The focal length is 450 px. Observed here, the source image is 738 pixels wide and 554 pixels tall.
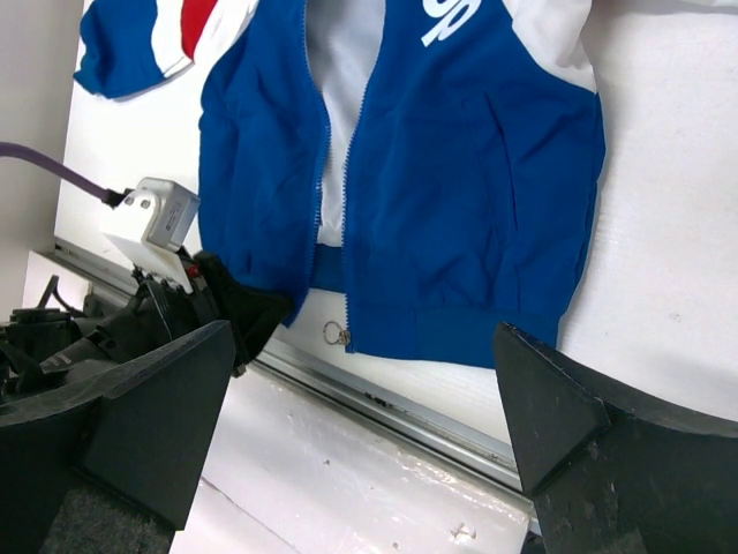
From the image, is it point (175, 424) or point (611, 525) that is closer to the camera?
point (611, 525)

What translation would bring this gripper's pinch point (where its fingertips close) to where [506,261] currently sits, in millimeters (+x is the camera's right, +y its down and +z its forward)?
(91, -27, 153)

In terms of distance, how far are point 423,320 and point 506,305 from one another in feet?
0.214

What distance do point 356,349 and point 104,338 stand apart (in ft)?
0.607

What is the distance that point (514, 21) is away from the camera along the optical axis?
0.908ft

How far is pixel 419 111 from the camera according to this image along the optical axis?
32.0 centimetres

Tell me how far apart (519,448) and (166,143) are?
21.36 inches

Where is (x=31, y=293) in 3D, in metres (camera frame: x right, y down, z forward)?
(-0.549, 0.032, 0.706)

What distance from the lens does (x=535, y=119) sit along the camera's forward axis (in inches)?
11.06

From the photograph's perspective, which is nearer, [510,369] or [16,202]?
[510,369]

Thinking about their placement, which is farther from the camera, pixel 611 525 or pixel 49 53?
pixel 49 53

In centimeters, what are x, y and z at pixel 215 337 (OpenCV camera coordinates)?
(-4.8, 1.9, 13.2)

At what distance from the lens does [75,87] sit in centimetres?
65.7

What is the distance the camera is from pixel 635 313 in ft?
0.905

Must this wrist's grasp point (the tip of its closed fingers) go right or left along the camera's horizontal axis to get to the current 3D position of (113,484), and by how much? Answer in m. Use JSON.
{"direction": "left", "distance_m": 0.043}

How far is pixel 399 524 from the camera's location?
1.188 ft

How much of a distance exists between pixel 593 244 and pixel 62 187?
28.61 inches

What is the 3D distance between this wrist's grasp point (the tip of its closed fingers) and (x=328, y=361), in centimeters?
26.7

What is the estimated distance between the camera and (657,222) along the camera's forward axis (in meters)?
0.270

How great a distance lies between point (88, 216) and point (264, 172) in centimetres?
36.5

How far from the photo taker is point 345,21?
15.07 inches

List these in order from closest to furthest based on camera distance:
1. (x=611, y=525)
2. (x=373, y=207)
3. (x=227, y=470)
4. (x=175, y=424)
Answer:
(x=611, y=525) < (x=175, y=424) < (x=373, y=207) < (x=227, y=470)

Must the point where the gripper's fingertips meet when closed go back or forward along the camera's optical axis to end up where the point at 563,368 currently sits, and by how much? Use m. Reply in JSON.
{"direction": "back", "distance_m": 0.048}

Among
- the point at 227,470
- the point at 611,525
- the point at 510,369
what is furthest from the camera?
the point at 227,470

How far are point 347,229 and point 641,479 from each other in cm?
31.8

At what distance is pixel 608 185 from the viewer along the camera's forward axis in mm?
284

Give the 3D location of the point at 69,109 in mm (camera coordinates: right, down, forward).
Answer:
(-487, -259, 704)
